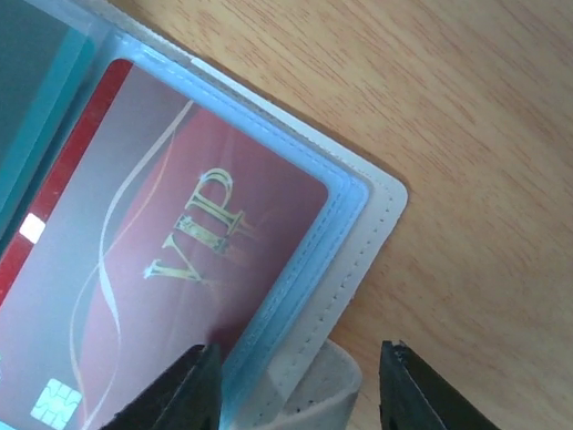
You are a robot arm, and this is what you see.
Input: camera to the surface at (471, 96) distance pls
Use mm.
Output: Approximately 100 mm.
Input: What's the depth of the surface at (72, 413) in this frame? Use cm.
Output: Approximately 10.4 cm.
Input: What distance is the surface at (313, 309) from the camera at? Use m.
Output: Approximately 0.102 m.
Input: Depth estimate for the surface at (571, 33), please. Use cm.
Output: Approximately 9.8 cm.
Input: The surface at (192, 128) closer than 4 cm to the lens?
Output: No.
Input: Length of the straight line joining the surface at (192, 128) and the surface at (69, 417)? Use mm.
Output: Approximately 75 mm.
